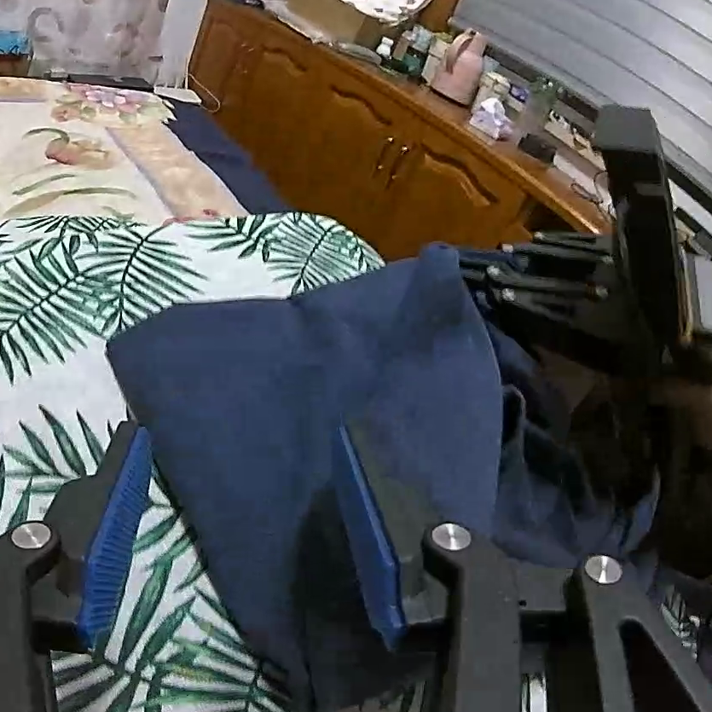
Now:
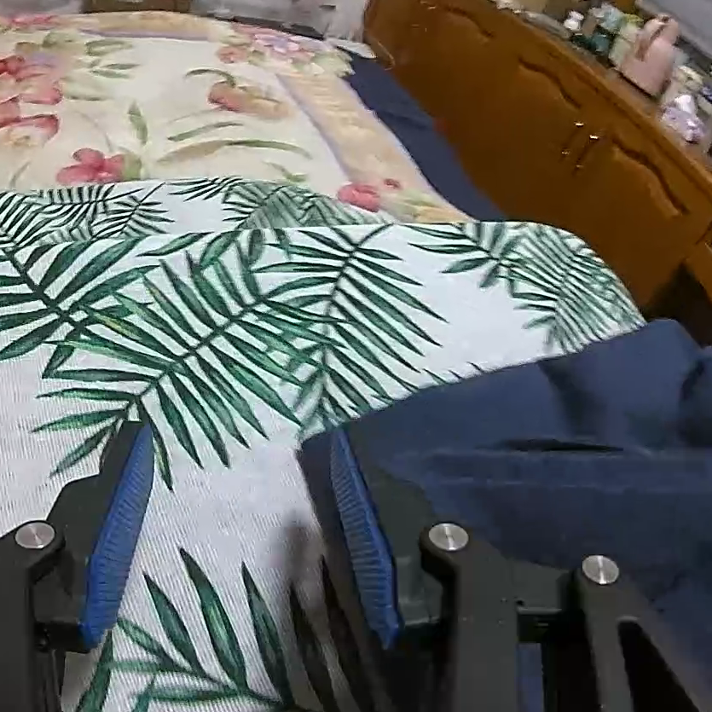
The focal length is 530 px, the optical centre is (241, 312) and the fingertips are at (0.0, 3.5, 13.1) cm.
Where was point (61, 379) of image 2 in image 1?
out of view
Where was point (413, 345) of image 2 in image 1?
[181, 292]
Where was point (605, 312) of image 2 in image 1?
[351, 266]
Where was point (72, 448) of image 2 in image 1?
out of view
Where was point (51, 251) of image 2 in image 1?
out of view
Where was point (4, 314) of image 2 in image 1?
out of view
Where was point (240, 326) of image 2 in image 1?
[67, 289]
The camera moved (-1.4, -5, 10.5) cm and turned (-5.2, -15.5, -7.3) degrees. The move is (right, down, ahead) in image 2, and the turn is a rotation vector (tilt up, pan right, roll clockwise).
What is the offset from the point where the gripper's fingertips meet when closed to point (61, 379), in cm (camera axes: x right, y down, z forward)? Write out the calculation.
Same point in image 1: out of view, so can't triangulate
Depth by eye ~ 15.5 cm
Right of the camera ~ -5.5 cm
Down from the camera ~ 2.0 cm
Offset = (right, down, depth) - fingertips = (-5.5, 2.0, 15.5) - (0.0, 3.5, 13.1) = (-5.5, -1.5, 2.4) cm
Between the fingers? no
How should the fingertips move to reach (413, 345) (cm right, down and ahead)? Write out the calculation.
Same point in image 1: (181, 292)
Lens distortion: small
Corrected for the turn = (181, 292) rotated by (5.2, 15.5, 7.3) degrees = (331, 245)
Shift in y = 245 - 345 = -100 px
Pixels from centre = 245 - 312 = -67 px
Depth = (focal length * move down - pixels from centre * move ahead) / shift = (530 * (-5) - (-67) * 10.5) / (-100) = (-2650 - (-703.5)) / (-100) = -1946.5 / (-100) = 19.5 cm
Right of the camera ~ 6.6 cm
Down from the camera ~ 1.3 cm
Offset = (right, down, depth) - fingertips = (6.6, 1.3, 19.5) - (0.0, 3.5, 13.1) = (6.6, -2.2, 6.4) cm
Between the fingers? no
